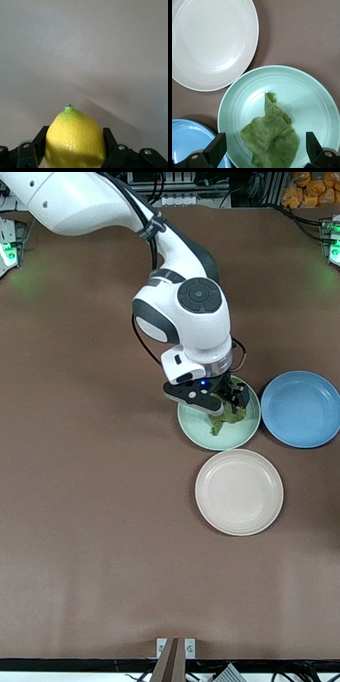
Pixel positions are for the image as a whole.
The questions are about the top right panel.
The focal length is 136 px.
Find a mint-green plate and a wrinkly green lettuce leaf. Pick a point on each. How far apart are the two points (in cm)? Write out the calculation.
Mint-green plate: at (316, 101), depth ≈ 21.0 cm
Wrinkly green lettuce leaf: at (271, 138), depth ≈ 21.1 cm
Offset in the image plane ≈ 9.0 cm
Depth offset = 21.1 − 21.0 = 0.1 cm
Distance = √(offset in the image plane² + depth offset²) = √(9.0² + 0.1²) = 9.0 cm
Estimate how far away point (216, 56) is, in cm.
24.6
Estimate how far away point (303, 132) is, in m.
0.222
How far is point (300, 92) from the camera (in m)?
0.217
